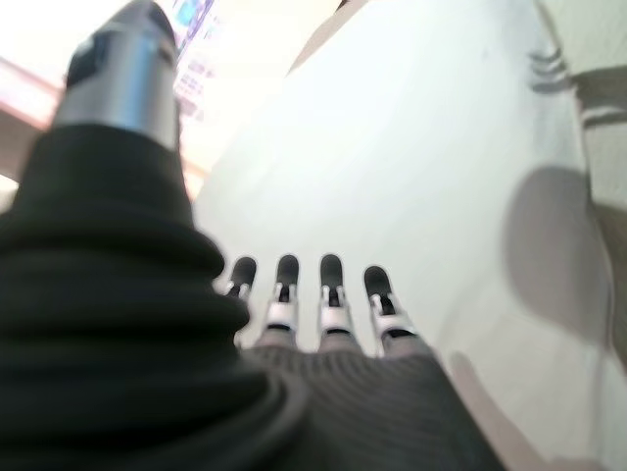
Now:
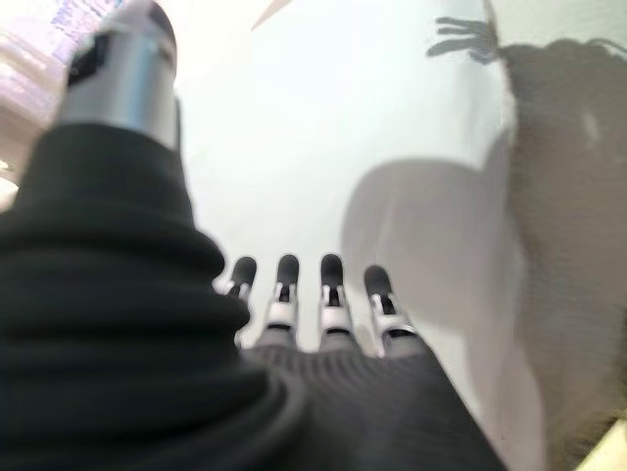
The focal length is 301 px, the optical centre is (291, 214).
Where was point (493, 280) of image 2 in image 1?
[578, 287]
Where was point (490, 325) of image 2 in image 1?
[580, 334]
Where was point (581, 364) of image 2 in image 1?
out of view
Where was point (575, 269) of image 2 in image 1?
out of view
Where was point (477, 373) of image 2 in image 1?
[570, 384]
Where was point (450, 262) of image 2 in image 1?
[528, 271]
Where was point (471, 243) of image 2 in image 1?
[550, 250]
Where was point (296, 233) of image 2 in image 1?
[359, 249]
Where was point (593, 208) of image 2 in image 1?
out of view
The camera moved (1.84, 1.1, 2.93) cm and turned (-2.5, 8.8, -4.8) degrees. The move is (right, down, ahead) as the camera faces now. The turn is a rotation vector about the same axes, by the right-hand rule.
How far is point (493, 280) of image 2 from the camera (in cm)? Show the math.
Same point in image 1: (578, 287)
Lens distortion: too large to triangulate
Estimated depth ≈ 28.8 cm
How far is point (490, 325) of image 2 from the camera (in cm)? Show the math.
Same point in image 1: (580, 334)
Lens distortion: too large to triangulate
Estimated depth ≈ 27.8 cm
